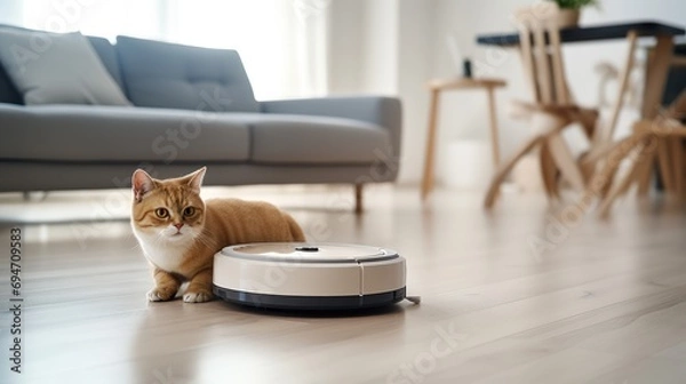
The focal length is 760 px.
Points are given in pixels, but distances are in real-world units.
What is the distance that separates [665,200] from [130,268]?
345 cm

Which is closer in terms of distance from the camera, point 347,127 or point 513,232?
point 513,232

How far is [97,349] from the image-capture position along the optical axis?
93cm

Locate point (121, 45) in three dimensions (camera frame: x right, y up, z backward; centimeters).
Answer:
(-70, 47, -242)

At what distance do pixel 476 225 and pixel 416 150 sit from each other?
2.97 metres

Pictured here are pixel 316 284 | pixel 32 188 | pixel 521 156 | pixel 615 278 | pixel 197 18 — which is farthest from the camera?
pixel 521 156

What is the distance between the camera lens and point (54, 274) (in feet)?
4.96

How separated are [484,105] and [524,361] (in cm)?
489

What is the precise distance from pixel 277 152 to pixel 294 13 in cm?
129

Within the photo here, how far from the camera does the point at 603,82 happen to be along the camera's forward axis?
5008 millimetres

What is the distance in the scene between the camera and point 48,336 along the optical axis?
3.26 feet

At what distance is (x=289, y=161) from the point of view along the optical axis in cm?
283

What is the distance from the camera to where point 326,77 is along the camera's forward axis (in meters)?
4.69

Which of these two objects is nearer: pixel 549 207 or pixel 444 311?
pixel 444 311

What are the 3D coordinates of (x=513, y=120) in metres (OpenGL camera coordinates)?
(1.23, 0.51, -5.50)

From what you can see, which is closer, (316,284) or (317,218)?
(316,284)

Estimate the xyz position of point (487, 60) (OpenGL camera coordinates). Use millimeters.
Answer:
(1082, 988, -5715)

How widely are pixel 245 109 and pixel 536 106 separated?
5.72 ft

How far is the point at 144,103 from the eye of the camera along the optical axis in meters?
2.38

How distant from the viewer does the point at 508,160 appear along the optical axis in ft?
11.6

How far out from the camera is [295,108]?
296 centimetres

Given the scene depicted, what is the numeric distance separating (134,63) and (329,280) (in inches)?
57.5

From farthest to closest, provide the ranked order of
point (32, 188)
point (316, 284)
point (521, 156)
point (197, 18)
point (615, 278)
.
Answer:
point (521, 156), point (197, 18), point (32, 188), point (615, 278), point (316, 284)
